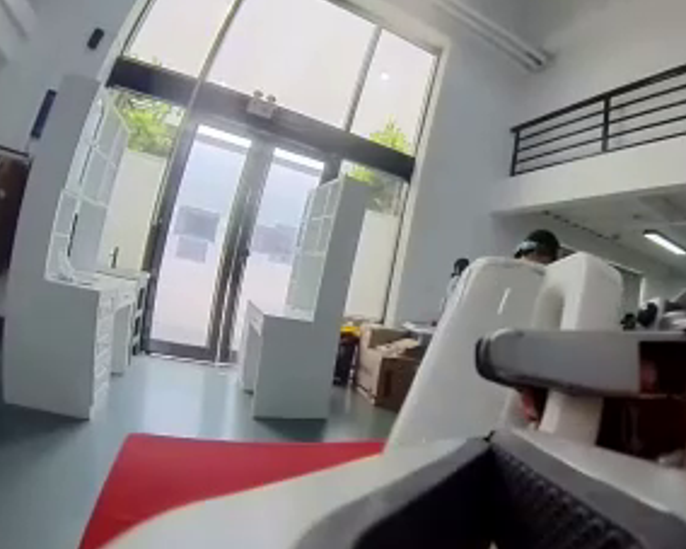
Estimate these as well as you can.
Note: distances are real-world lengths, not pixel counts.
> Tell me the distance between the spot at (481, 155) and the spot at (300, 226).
It comes to 2.33 m.
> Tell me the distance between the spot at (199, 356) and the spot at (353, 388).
It comes to 1.47 m.
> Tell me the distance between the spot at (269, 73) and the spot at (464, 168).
It comes to 2.36 m.
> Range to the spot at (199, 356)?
Depth: 3.50 m.
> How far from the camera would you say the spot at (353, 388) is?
3.39 m or so.
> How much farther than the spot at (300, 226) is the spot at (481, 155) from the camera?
Just about 0.65 m.
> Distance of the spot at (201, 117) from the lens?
It's 3.39 m away.
